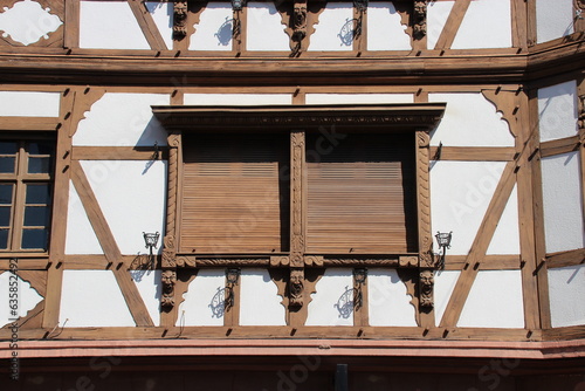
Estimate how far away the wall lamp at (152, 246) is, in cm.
1010.2
